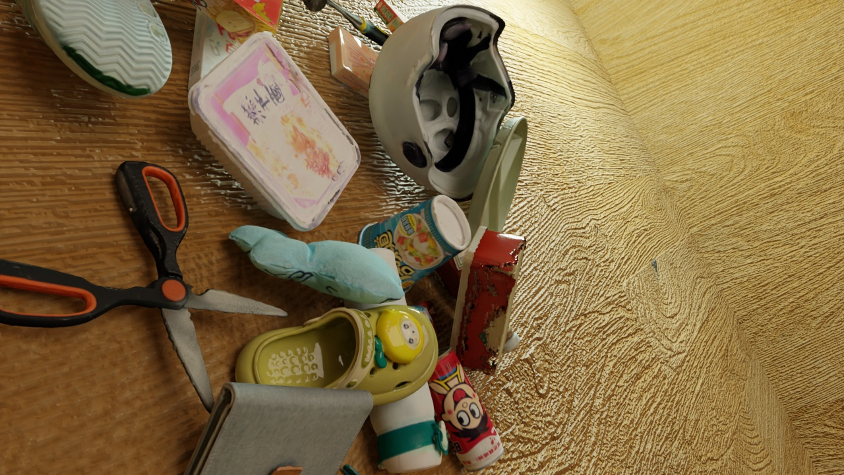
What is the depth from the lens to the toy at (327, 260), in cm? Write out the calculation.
Edge pixels: (229, 236), (403, 291)
True size parallel to the image plane: about 17.3 cm
Size in the image = sqrt((403 - 229)^2 + (291 - 236)^2) = 182 px
Focal length: about 610 px
Depth = focal length * true size / size in the image = 610 * 17.3 / 182 = 58.0 cm
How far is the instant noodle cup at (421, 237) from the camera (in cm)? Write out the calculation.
Edge pixels: (367, 247), (443, 195)
True size parallel to the image plane: about 11.1 cm
Size in the image = sqrt((443 - 367)^2 + (247 - 195)^2) = 92 px
Depth = focal length * true size / size in the image = 610 * 11.1 / 92 = 73.6 cm
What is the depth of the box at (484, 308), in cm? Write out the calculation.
Edge pixels: (498, 232), (470, 369)
True size parallel to the image plane: about 17.0 cm
Size in the image = sqrt((498 - 470)^2 + (369 - 232)^2) = 140 px
Depth = focal length * true size / size in the image = 610 * 17.0 / 140 = 74.1 cm
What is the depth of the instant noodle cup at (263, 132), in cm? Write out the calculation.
Edge pixels: (214, 67), (332, 207)
True size parallel to the image plane: about 18.6 cm
Size in the image = sqrt((332 - 214)^2 + (207 - 67)^2) = 183 px
Depth = focal length * true size / size in the image = 610 * 18.6 / 183 = 62.0 cm
